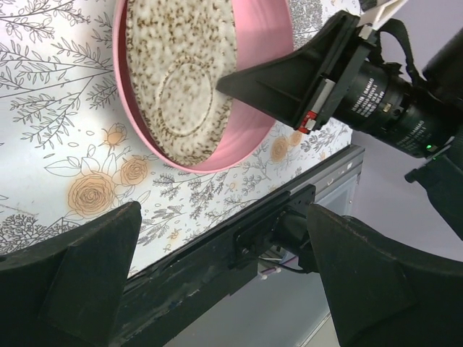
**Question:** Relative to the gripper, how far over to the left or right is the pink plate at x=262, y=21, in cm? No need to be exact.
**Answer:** Right 4 cm

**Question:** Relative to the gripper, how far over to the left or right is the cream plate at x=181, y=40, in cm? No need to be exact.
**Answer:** Left 4 cm

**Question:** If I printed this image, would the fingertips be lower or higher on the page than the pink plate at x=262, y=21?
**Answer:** Lower

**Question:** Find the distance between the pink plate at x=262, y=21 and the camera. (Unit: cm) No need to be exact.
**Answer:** About 28 cm

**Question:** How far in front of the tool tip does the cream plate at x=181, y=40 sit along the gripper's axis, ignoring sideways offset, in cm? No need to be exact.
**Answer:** About 15 cm

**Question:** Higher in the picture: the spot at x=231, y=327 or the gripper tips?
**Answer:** The gripper tips

